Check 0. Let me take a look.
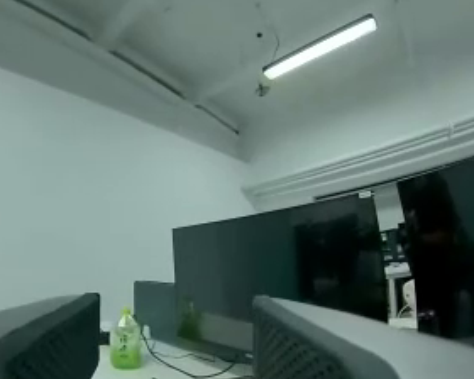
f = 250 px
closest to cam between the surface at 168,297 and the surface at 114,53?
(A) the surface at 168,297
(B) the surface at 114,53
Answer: (A)
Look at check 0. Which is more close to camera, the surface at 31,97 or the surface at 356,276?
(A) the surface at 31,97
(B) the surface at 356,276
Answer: (B)
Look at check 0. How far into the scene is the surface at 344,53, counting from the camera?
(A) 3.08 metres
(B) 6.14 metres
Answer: (A)
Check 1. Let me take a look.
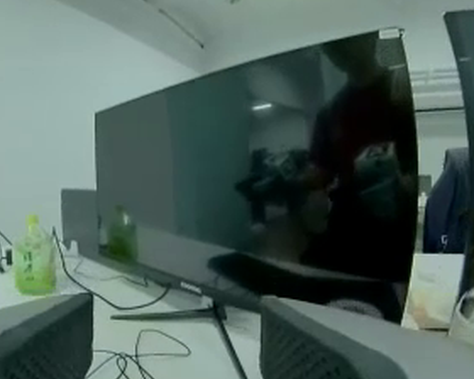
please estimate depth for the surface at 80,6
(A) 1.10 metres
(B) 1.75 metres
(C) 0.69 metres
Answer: (B)
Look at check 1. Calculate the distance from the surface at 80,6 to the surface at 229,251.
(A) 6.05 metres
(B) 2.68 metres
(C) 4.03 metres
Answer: (B)
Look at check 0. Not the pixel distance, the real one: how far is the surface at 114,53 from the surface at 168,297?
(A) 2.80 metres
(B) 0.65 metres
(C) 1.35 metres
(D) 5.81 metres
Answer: (A)
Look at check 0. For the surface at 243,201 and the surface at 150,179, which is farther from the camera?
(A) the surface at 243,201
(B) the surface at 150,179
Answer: (A)
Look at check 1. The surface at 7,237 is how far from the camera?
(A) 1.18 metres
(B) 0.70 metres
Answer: (A)
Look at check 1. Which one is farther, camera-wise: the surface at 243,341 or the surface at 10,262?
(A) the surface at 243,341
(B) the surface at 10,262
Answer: (B)
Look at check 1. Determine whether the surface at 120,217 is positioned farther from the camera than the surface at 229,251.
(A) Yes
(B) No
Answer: (A)
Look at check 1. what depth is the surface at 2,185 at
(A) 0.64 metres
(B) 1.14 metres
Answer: (B)
